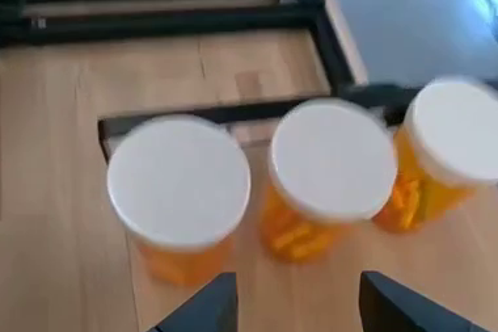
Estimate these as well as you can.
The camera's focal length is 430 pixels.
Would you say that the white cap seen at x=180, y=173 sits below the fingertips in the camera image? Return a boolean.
False

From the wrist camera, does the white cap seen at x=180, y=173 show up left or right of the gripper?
Left

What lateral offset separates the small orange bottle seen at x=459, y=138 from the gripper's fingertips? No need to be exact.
0.06 metres right

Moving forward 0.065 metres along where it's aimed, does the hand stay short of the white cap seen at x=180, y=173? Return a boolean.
False

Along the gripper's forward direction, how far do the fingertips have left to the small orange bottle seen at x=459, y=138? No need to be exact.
0.06 metres

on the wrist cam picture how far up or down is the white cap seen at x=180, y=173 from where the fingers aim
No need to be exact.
0.02 metres up

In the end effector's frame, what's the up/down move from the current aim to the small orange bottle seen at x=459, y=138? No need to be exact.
0.03 metres up

